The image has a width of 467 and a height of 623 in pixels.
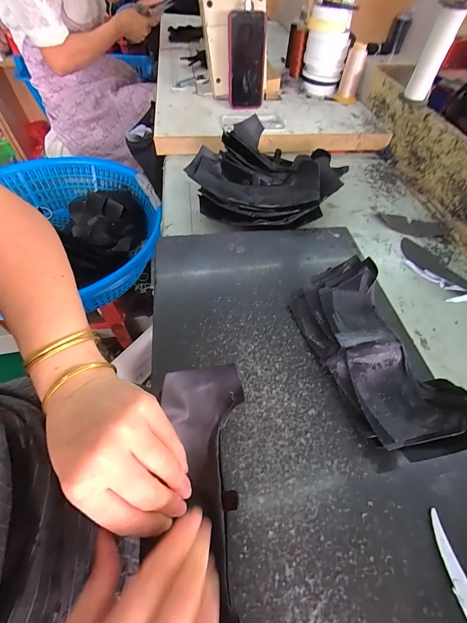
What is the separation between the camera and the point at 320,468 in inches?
9.84

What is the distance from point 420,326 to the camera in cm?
37.7

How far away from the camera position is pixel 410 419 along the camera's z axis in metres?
0.243

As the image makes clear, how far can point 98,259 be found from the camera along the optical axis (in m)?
0.648

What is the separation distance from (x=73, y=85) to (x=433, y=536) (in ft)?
4.183

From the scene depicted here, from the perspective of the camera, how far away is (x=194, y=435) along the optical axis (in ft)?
0.804

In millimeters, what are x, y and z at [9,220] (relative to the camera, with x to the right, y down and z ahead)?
(-193, -80, 252)

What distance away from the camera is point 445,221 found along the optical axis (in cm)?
51.0

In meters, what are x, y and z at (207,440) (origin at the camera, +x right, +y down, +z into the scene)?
(-0.021, 0.109, 0.245)

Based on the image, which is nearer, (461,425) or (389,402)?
(461,425)

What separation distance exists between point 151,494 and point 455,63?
248.8cm

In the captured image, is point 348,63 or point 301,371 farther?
point 348,63

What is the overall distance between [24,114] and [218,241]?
2.053 m

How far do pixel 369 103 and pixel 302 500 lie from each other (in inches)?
34.96

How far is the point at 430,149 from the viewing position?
0.528 meters

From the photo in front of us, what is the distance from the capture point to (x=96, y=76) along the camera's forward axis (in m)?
0.906

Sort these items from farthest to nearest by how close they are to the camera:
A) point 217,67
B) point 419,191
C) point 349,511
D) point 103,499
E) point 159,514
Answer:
point 217,67 > point 419,191 > point 349,511 > point 159,514 > point 103,499

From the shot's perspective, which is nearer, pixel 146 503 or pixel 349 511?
pixel 146 503

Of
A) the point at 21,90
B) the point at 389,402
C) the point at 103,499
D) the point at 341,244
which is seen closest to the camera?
the point at 103,499

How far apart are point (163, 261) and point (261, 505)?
0.325 meters

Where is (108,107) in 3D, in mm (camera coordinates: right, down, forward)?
(-400, -658, 908)

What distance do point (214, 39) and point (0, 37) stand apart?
147.6cm

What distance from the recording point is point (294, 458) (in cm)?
25.4
